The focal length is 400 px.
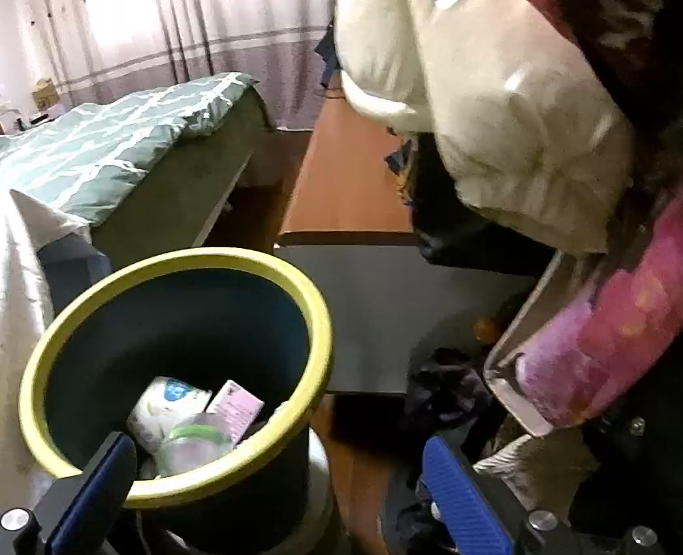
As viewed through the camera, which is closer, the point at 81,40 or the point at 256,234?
the point at 256,234

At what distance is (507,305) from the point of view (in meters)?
0.467

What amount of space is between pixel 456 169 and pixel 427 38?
0.225 ft

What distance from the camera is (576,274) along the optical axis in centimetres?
20.8

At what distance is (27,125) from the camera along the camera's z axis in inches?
95.28

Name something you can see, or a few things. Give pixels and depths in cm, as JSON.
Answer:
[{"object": "cup", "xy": [193, 440], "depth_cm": 25.5}, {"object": "floor", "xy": [360, 481], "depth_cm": 82.4}]

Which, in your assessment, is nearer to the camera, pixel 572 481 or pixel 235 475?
pixel 235 475

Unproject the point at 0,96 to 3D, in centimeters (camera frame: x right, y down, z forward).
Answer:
(-255.0, -158.8, 207.3)

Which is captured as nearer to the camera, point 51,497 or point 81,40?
point 51,497

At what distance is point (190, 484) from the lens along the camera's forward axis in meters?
0.171

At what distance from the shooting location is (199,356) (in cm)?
36.4

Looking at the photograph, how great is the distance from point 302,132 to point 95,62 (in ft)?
5.835

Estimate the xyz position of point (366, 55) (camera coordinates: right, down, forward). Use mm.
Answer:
(25, -171, 274)

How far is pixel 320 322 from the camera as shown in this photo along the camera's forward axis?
26.3 centimetres

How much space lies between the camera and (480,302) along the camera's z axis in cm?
63.8

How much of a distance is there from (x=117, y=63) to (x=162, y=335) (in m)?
3.122

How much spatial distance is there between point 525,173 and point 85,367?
34.9 cm

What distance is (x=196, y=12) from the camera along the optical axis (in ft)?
7.483
